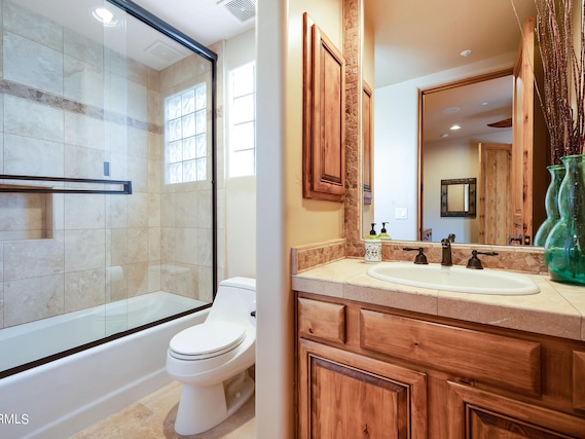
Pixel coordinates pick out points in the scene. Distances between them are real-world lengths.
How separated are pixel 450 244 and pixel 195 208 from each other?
1978 mm

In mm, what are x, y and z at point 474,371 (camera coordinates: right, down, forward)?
(504, 422, 762)

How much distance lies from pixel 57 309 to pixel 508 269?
283cm

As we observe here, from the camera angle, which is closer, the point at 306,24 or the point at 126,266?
the point at 306,24

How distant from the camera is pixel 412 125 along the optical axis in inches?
57.2

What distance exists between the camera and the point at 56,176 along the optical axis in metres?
2.00

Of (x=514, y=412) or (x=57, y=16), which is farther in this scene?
(x=57, y=16)

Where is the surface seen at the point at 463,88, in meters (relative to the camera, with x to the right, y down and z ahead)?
(0.83, -0.63, 1.33)

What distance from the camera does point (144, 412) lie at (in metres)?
1.57

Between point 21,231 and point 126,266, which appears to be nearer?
point 21,231

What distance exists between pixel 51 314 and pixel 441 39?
304 cm

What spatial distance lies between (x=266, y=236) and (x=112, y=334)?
57.5 inches

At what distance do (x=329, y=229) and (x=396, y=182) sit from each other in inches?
18.7

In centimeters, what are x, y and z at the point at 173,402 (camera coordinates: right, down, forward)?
(-75, 115, 166)

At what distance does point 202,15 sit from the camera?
195 centimetres

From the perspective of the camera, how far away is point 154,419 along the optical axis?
1.51m

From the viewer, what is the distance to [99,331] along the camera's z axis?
1.82 metres

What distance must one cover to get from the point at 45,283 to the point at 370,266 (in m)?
2.31

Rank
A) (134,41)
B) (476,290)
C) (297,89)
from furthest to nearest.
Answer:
1. (134,41)
2. (297,89)
3. (476,290)

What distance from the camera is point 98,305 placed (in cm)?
212

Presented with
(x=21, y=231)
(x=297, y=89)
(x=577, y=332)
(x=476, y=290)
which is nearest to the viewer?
(x=577, y=332)

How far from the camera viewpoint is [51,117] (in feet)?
6.52

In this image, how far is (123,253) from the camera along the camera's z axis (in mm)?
2364
